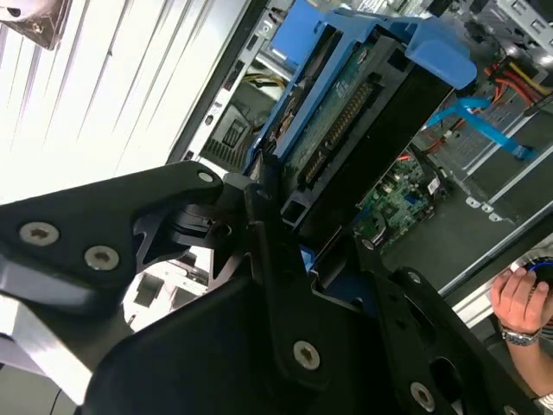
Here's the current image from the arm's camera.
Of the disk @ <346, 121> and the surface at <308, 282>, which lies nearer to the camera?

the surface at <308, 282>

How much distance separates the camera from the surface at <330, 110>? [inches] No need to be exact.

5 in

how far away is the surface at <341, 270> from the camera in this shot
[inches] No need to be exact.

5 in

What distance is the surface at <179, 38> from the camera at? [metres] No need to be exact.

0.42 m

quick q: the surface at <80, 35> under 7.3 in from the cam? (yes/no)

no

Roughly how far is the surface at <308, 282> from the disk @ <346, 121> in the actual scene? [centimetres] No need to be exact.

6 cm

